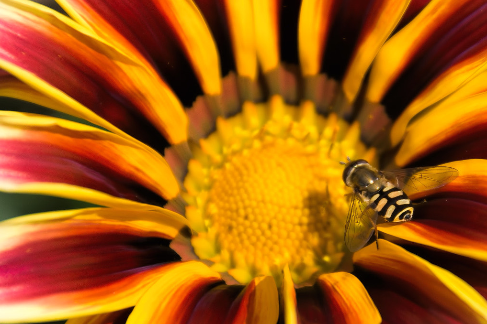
Operator: Estimate the camera's range to the flower disc florets. Reply in plain English.
Robot: Its depth is about 12.0 cm.
Operator: Can you estimate how far the hoverfly @ (384, 196) is from the flower disc florets @ (272, 192)? Reply in plain English.
Robot: I'd say 1.6 cm.
Operator: What length does the hoverfly have? Reply in plain English.
Robot: That's around 1.3 cm.
Operator: Planning a pinch grasp: is the flower disc florets narrower than the 0.8 cm finger gap?
Robot: Nope
Operator: Estimate the distance from the camera to the hoverfly. Reply in plain English.
Robot: I'd estimate 11.0 cm.
